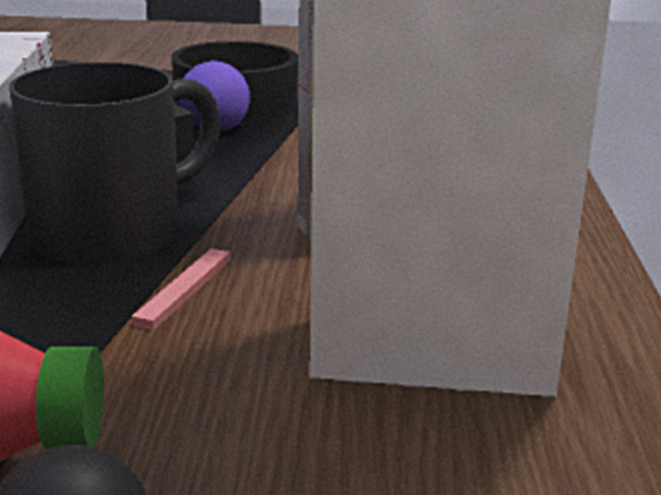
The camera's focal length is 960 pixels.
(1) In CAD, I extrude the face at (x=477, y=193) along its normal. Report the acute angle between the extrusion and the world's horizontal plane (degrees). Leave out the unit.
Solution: 0
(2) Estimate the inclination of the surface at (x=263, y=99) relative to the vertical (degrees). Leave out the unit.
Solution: 6
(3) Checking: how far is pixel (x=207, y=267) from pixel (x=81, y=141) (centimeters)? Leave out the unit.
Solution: 7.5
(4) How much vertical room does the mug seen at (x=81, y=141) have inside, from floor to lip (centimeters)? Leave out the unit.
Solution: 7.0
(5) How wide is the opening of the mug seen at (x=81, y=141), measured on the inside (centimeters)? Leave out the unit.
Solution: 6.7
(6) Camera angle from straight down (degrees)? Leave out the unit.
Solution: 64
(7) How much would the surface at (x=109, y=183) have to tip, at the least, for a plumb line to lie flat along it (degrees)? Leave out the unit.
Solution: 1
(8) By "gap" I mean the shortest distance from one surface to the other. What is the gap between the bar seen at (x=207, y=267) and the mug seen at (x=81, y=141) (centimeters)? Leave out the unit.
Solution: 2.4
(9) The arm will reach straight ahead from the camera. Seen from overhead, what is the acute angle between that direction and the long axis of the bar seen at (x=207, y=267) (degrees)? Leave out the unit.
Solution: 21
